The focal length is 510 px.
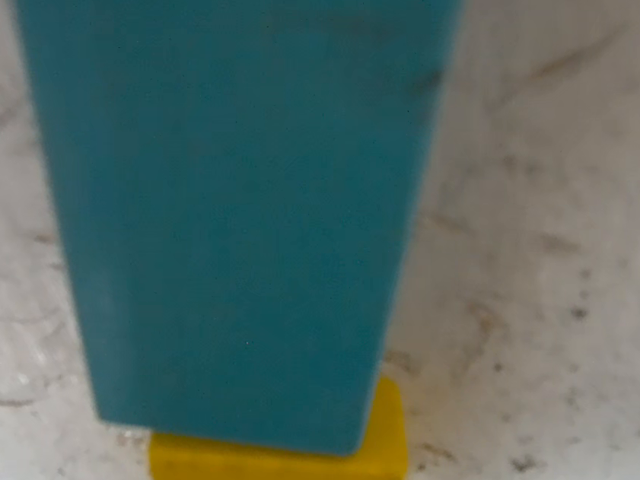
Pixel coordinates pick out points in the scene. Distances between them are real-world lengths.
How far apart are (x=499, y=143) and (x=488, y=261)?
1.2 cm

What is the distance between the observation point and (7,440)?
71mm

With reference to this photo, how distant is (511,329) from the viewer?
64 millimetres

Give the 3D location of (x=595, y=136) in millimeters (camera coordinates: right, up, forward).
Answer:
(26, 9, 54)

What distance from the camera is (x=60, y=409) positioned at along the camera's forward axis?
0.07 metres

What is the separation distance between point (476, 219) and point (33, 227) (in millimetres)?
49

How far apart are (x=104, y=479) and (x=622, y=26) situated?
3.32 inches

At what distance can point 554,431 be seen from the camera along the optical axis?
0.07m

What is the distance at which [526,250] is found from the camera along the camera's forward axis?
5.9 centimetres

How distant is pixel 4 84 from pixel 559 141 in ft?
0.18

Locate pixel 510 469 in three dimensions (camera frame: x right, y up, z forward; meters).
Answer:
(0.028, -0.032, 0.075)

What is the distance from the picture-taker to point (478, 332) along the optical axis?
6.4 cm

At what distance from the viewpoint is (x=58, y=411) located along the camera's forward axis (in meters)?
0.07

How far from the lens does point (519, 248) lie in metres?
0.06

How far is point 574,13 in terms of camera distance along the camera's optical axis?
0.164 ft

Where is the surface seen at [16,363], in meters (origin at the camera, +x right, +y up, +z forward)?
(-0.042, -0.016, 0.064)
